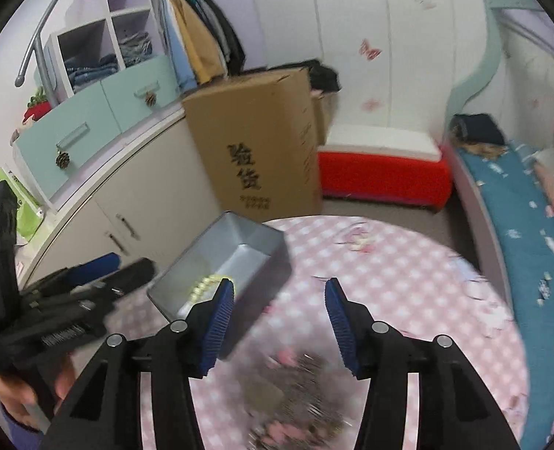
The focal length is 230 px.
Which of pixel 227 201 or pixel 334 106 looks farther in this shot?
pixel 334 106

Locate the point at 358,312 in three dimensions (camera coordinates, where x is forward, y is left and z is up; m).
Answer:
(0.085, -0.034, -0.037)

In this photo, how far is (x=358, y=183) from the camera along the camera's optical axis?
1.192 m

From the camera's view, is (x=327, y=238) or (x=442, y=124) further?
(x=442, y=124)

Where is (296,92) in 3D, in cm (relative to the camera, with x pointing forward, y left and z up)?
(71.7, -6.8, 47.4)

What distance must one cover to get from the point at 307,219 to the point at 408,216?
43.86 inches

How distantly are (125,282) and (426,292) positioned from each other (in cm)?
29.2

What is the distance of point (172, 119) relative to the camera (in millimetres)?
781

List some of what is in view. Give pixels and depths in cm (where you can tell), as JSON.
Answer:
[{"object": "cream bracelet", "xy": [206, 287]}, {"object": "tin", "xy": [242, 238], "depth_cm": 31.0}]

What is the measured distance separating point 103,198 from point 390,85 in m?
1.476

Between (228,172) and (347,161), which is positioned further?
(347,161)

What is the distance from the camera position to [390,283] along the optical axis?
0.238 meters

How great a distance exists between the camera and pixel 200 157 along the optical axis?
37.23 inches

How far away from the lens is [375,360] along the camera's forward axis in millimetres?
62

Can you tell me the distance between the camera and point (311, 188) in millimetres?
1021

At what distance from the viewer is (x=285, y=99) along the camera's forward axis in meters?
0.650

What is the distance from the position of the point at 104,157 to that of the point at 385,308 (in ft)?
2.956

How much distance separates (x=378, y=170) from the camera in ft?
3.573
